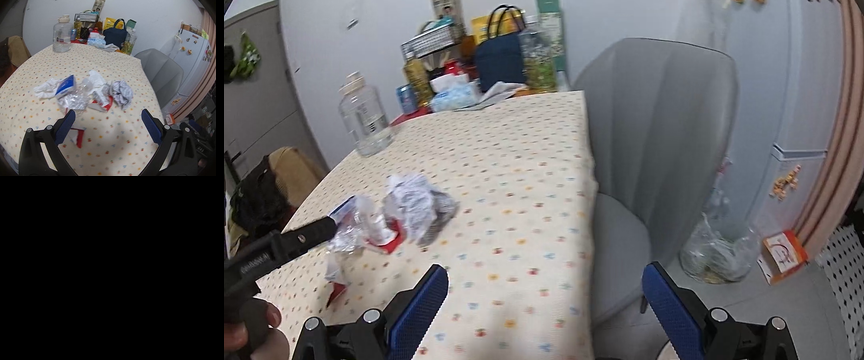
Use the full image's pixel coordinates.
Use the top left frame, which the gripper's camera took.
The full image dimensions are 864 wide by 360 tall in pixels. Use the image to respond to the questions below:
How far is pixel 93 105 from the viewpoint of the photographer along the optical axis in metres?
0.191

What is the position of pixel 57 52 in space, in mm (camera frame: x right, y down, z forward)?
(-289, -198, 381)

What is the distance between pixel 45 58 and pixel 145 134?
1.729 ft

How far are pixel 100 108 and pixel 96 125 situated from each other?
43 millimetres

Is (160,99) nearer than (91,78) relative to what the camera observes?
No

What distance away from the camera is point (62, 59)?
34.3 cm

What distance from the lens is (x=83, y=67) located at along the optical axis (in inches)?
13.04

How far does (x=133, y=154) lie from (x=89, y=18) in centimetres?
104.0

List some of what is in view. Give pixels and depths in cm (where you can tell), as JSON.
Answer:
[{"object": "red scrap", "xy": [78, 138], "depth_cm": 13.7}, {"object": "torn red-and-white wrapper", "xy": [108, 106], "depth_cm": 21.9}, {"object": "table", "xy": [110, 64], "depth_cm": 41.5}, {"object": "crumpled printed paper", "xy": [122, 91], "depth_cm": 22.2}, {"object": "crushed clear plastic bottle", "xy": [76, 100]}]

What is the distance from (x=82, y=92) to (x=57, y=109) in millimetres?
81

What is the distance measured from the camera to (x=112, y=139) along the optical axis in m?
0.158

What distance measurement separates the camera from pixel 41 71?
0.809 ft

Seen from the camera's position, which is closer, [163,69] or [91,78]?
[91,78]

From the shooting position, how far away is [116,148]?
14.3 cm

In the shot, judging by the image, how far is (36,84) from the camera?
0.202m

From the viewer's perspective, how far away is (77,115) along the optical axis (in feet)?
0.593

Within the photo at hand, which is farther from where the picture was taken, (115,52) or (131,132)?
(115,52)

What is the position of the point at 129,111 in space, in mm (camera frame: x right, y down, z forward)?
(63, 71, 230)
